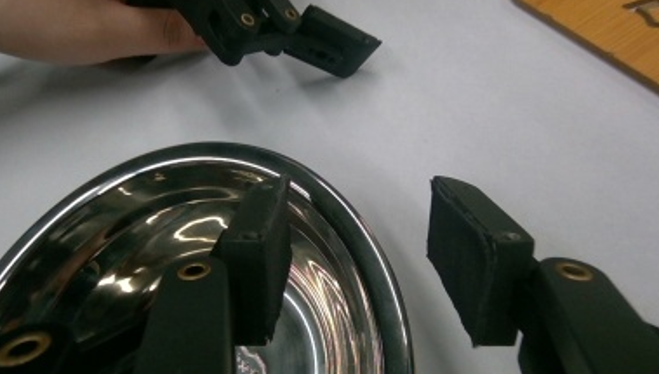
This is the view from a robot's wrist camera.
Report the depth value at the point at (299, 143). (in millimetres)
177mm.
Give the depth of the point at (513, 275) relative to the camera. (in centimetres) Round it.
7cm.
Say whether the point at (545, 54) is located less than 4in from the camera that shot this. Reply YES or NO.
NO.
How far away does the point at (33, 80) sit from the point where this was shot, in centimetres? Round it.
25cm.
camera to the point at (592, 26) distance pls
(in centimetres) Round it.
17cm.
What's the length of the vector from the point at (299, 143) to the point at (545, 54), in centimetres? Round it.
12cm.
